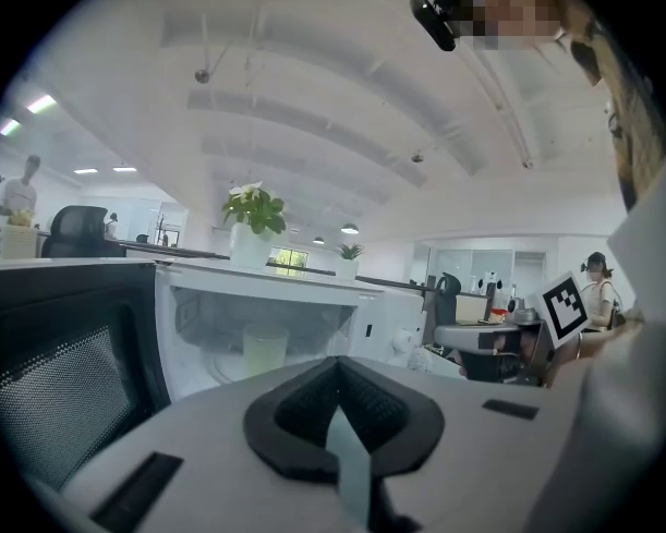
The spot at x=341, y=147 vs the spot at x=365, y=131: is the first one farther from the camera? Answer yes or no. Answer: Yes
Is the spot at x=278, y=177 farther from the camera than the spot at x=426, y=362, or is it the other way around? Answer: spot at x=278, y=177
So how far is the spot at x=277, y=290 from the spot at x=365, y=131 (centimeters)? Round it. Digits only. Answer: 348
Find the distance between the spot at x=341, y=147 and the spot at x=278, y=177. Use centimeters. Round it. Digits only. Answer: 187
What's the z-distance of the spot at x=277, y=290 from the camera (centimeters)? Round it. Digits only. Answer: 21
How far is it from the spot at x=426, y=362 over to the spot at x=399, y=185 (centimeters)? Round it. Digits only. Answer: 431
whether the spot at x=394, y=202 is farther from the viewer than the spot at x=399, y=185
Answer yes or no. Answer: Yes
